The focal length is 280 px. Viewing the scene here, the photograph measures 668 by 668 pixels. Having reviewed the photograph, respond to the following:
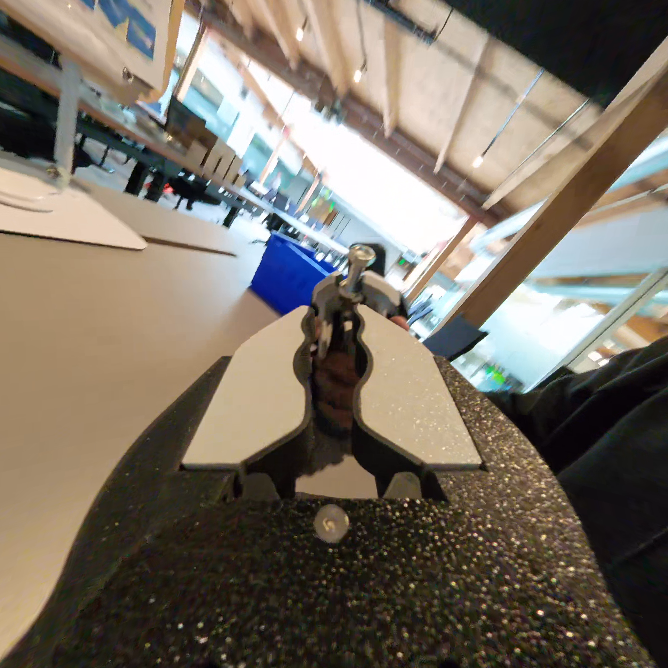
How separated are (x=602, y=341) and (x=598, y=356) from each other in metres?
0.714

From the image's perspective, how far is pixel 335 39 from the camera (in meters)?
4.492

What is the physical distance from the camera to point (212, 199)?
2.659 metres

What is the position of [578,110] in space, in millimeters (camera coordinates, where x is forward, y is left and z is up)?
(2907, -2535, 2322)

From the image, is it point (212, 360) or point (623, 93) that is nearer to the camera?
point (212, 360)

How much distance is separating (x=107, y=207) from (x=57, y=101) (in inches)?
58.58

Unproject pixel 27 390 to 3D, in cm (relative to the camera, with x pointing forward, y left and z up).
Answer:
(14.7, 16.1, -3.0)

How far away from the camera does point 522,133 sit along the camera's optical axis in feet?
12.252

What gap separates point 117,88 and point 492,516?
0.518 meters

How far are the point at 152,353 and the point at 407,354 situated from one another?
0.213m

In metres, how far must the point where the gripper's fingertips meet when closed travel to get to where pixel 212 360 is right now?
0.170

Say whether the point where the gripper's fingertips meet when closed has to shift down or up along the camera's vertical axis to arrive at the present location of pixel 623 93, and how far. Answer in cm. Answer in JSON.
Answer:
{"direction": "up", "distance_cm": 183.6}

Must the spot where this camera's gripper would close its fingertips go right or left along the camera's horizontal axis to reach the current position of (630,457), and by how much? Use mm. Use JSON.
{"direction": "right", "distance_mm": 259}

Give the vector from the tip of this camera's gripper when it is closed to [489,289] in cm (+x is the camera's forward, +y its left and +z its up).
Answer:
(154.2, -93.7, 25.7)

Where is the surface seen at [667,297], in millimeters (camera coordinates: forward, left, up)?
(2619, -3119, 336)

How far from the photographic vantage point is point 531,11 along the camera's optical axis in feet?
5.181

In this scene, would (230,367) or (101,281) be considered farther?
(101,281)

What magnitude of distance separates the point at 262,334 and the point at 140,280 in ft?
0.882

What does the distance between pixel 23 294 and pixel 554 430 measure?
51.9 centimetres

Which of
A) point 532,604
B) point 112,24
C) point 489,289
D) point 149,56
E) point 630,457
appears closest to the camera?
point 532,604

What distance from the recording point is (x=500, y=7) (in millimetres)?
1610

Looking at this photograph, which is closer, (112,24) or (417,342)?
(417,342)

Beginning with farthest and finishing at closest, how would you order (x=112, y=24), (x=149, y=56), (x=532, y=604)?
(x=149, y=56), (x=112, y=24), (x=532, y=604)

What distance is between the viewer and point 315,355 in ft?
0.874

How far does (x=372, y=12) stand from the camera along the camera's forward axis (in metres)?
3.555

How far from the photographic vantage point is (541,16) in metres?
1.575

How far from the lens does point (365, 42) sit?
13.600 feet
